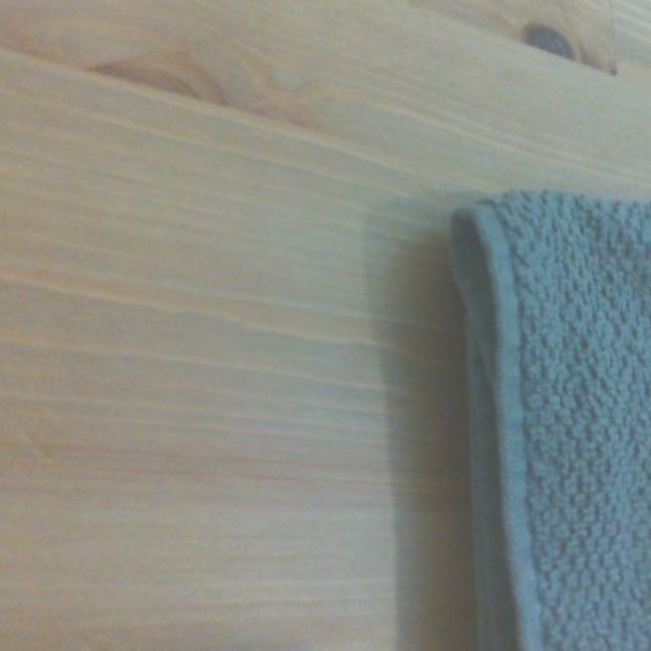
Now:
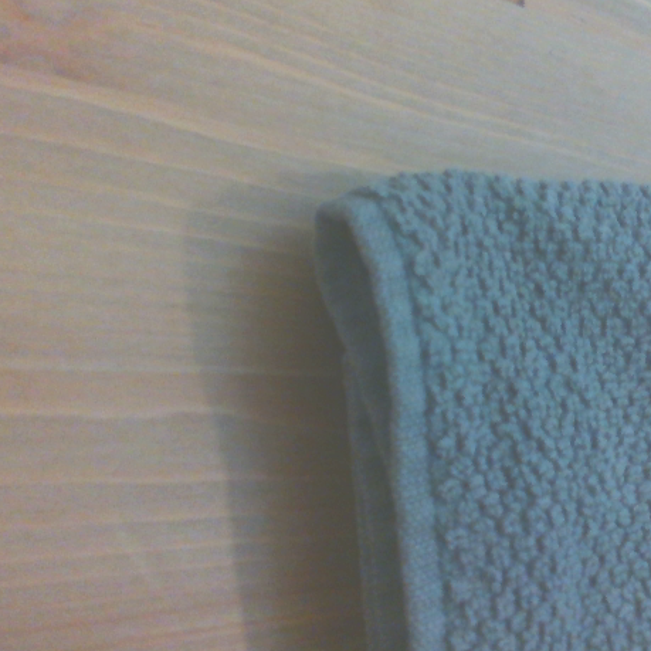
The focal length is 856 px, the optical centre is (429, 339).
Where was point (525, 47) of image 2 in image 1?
[615, 106]
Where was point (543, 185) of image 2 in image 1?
[618, 202]
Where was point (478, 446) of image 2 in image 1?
[557, 376]
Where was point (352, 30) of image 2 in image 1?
[483, 94]
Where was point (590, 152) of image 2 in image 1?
out of view
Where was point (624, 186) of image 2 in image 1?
out of view
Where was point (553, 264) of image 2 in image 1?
[622, 259]
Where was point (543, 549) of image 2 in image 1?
[601, 453]
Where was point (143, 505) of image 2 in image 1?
[333, 397]
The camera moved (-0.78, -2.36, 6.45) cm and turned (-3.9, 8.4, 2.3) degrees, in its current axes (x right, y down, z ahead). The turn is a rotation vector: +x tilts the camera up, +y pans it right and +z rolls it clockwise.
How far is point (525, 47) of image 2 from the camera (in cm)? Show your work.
Same point in image 1: (615, 106)
Lens distortion: small
Without the rotation = (615, 106) rotated by (3.9, -8.4, -2.3) degrees = (479, 43)
Shift in x = 479 - 525 = -46 px
Pixels from centre = 479 - 429 = 50 px
Depth = (focal length * move right - pixels from centre * move ahead) / shift = (856 * (-0.78) - 50 * 6.45) / (-46) = (-667.68 - 322.5) / (-46) = -990.18 / (-46) = 21.5 cm
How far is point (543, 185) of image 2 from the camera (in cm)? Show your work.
Same point in image 1: (618, 202)
Lens distortion: small
Without the rotation = (618, 202) rotated by (3.9, -8.4, -2.3) degrees = (485, 140)
Shift in x = 485 - 543 = -58 px
Pixels from centre = 485 - 429 = 56 px
Depth = (focal length * move right - pixels from centre * move ahead) / shift = (856 * (-0.78) - 56 * 6.45) / (-58) = (-667.68 - 361.2) / (-58) = -1028.88 / (-58) = 17.7 cm
